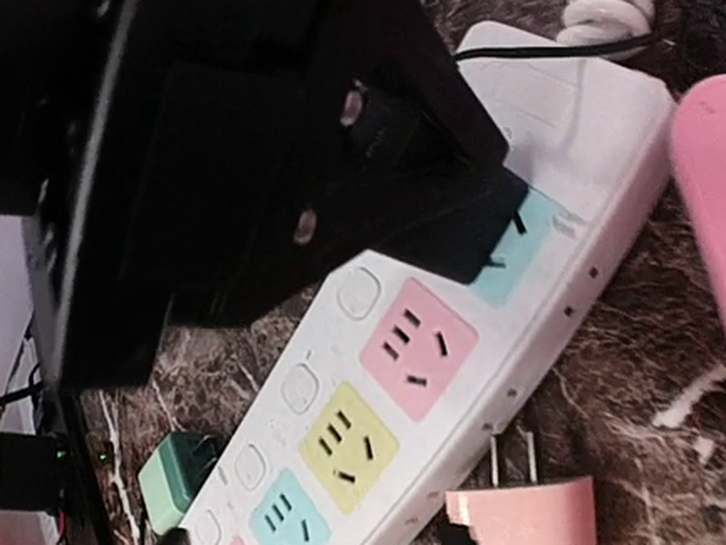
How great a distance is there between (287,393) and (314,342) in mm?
22

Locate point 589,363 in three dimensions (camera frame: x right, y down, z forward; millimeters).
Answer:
(69, 27, 165)

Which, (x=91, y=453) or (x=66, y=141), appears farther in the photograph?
(x=91, y=453)

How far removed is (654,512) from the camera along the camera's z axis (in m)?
0.140

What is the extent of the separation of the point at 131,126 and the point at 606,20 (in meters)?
0.153

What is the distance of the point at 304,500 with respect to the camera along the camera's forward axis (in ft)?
0.619

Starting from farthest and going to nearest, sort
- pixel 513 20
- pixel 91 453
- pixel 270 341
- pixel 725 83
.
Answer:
pixel 91 453
pixel 270 341
pixel 513 20
pixel 725 83

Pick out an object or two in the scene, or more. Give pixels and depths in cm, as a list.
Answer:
- pink adapter (525, 532): 13.9 cm

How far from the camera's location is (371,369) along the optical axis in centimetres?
18.1

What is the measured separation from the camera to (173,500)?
0.817 ft

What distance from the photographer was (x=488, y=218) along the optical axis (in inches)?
6.06

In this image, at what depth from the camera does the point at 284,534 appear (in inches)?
7.54

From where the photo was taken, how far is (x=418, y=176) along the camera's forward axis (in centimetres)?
12.3

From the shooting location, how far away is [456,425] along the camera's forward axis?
158 millimetres

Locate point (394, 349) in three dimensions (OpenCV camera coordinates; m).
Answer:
(0.010, 0.024, 0.177)

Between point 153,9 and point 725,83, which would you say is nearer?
point 153,9

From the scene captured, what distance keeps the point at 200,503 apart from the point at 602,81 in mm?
219

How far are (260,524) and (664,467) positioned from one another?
142 millimetres
